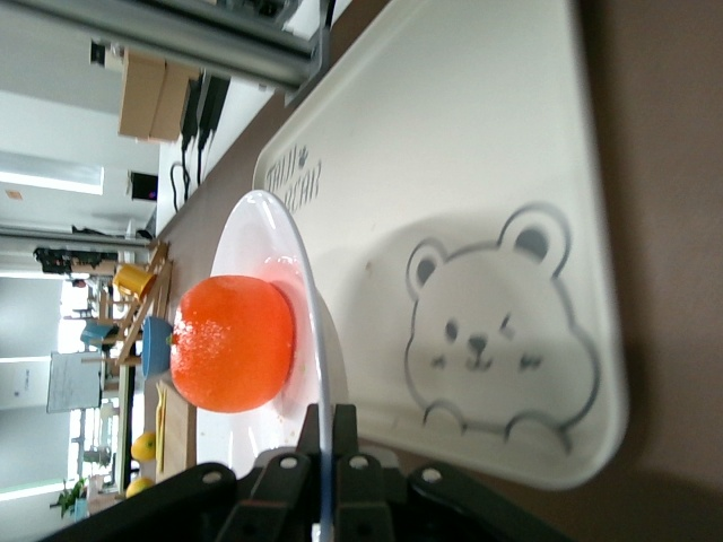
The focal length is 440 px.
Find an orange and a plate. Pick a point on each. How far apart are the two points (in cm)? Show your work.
Orange: pixel (232, 349), depth ≈ 19.6 cm
Plate: pixel (260, 245), depth ≈ 23.5 cm
Offset in the image plane ≈ 4.9 cm
Depth offset = 23.5 − 19.6 = 3.9 cm
Distance = √(offset in the image plane² + depth offset²) = √(4.9² + 3.9²) = 6.3 cm
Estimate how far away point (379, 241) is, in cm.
27.7
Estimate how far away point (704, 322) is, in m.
0.130
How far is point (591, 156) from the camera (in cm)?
16.2
